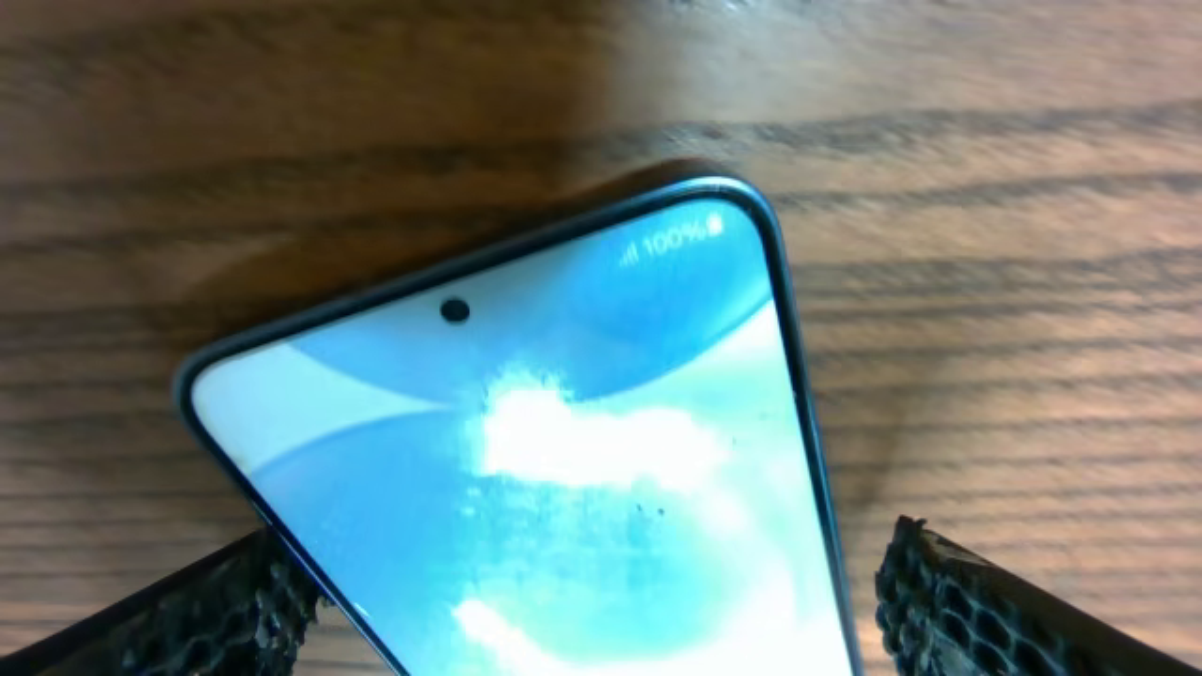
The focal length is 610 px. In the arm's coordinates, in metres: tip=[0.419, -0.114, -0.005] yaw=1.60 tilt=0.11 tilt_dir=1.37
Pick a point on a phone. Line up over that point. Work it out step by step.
Phone: at (547, 472)
Going straight down, the gripper lands at: (596, 555)
Gap right in the image ~ -0.007 m
Gap up in the image ~ 0.018 m
Image right, in the arm's axes = (cos(yaw), sin(yaw)) = (cos(1.60), sin(1.60)) = (-0.029, 1.000)
Image up, in the arm's axes = (-sin(yaw), cos(yaw)) = (-1.000, -0.029)
Move = gap right * image right + gap up * image up = -0.007 * (-0.029, 1.000) + 0.018 * (-1.000, -0.029) = (-0.018, -0.008) m
Goal = tip + move = (0.419, -0.114) + (-0.018, -0.008) = (0.401, -0.122) m
Length of the move = sqrt((-0.018)**2 + (-0.008)**2) = 0.01970 m
Lined up before the move (within 0.02 m)? 0.01970 < 0.02, so yes
